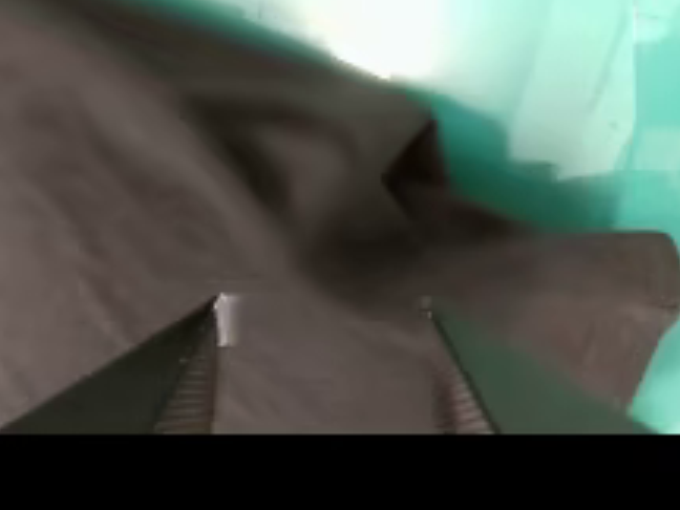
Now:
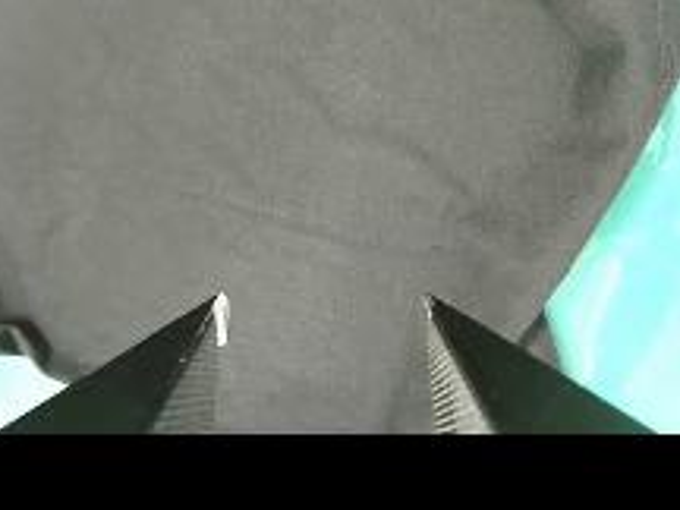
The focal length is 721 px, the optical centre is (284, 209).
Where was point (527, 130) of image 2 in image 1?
out of view
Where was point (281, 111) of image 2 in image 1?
out of view
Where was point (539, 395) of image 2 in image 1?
on the gripper
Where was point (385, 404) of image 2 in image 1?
out of view
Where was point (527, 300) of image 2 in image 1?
out of view
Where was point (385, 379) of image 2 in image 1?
out of view
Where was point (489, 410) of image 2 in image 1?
on the gripper
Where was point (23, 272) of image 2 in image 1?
out of view
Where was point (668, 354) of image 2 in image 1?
out of view
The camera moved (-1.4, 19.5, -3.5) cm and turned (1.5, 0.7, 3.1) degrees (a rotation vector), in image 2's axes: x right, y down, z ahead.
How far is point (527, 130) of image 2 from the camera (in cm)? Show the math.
Match in image 1: out of view, so can't triangulate
Estimated depth ≈ 30.3 cm
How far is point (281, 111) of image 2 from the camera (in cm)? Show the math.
Match in image 1: out of view, so can't triangulate
Estimated depth ≈ 34.5 cm
